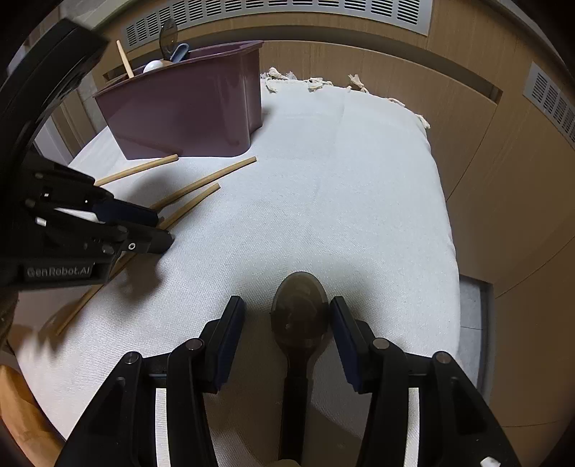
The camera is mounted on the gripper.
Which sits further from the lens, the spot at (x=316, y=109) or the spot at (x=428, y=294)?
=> The more distant is the spot at (x=316, y=109).
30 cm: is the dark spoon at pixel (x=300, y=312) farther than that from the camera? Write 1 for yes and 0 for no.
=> 0
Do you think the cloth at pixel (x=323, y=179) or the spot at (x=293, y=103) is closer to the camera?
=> That would be the cloth at pixel (x=323, y=179).
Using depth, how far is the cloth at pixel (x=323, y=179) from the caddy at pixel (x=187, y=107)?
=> Around 13.8 cm, point to point.
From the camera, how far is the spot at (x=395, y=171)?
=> I'd estimate 18.7 cm.
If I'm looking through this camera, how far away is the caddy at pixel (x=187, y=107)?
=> Close to 15.4 cm.
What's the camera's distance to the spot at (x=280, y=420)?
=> 9.0 cm.
